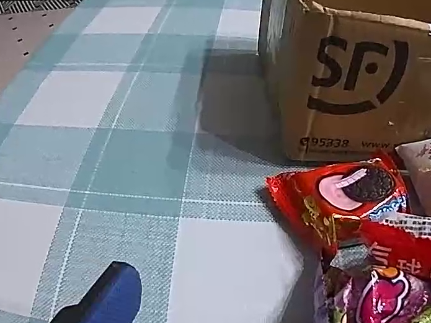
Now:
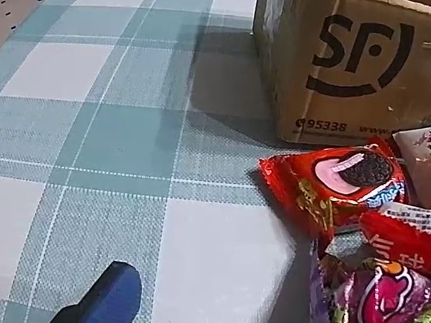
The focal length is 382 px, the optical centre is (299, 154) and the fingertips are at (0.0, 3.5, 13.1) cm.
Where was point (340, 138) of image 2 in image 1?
[344, 154]
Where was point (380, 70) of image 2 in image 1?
[378, 87]
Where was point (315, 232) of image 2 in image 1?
[319, 247]
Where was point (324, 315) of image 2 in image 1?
[325, 318]
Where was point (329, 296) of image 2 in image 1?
[330, 301]
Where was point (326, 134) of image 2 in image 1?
[330, 151]
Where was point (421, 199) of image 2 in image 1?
[424, 209]
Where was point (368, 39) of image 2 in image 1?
[364, 58]
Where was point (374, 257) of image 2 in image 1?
[373, 264]
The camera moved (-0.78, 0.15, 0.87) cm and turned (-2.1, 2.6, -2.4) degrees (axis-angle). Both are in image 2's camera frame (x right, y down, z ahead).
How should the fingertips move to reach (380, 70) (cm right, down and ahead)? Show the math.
Same point in image 1: (378, 87)
Lens distortion: too large to triangulate
Depth ≈ 20.2 cm
Right of the camera ≈ 4.4 cm
Down from the camera ≈ -4.6 cm
Offset = (right, down, depth) − fingertips = (4.4, -4.6, 20.2) − (0.0, 3.5, 13.1) = (4.4, -8.1, 7.1) cm
Is that point where the fingertips would close? no
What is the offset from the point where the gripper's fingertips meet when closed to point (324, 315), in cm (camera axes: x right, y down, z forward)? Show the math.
Same point in image 1: (325, 318)
Lens distortion: significant, but it mostly cancels in the depth
Without the rotation = (325, 318) rotated by (2.1, -2.6, 2.4) degrees = (301, 302)
Shift in x = 301 − 324 = -23 px
Pixels from centre = 301 − 299 = 2 px
Depth = (focal length × move right − pixels from centre × move ahead) / shift = (382 × (-0.78) − 2 × 0.87) / (-23) = (-297.96 − 1.74) / (-23) = -299.7 / (-23) = 13.0 cm
Right of the camera ≈ 0.9 cm
Down from the camera ≈ 5.8 cm
Offset = (right, down, depth) − fingertips = (0.9, 5.8, 13.0) − (0.0, 3.5, 13.1) = (0.9, 2.3, -0.1) cm
Is that point where the fingertips would close? no
